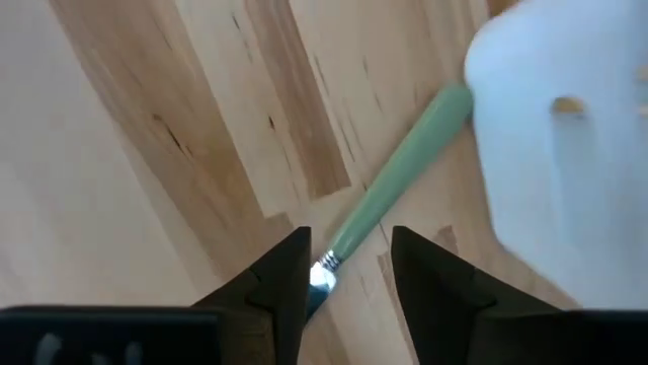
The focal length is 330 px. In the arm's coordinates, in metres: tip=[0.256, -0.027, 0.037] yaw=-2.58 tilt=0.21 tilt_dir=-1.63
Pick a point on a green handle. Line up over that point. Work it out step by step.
Green handle: pixel (437, 127)
Spot straight below the gripper: (334, 207)
Gap right in the image: about 0.049 m
Gap up in the image: about 0.038 m
Image right, in the arm's axes = (cos(yaw), sin(yaw)) = (cos(-2.58), sin(-2.58)) = (-0.846, -0.533)
Image up, in the arm's axes = (-sin(yaw), cos(yaw)) = (0.533, -0.846)
Move = gap right * image right + gap up * image up = 0.049 * (-0.846, -0.533) + 0.038 * (0.533, -0.846) = (-0.021, -0.058) m
Target = tip + move = (0.256, -0.027) + (-0.021, -0.058) = (0.235, -0.085) m
Distance to move = sqrt((-0.021)^2 + (-0.058)^2) = 0.062 m
Lined up already (within 0.02 m)? 0.062 >= 0.02, so no
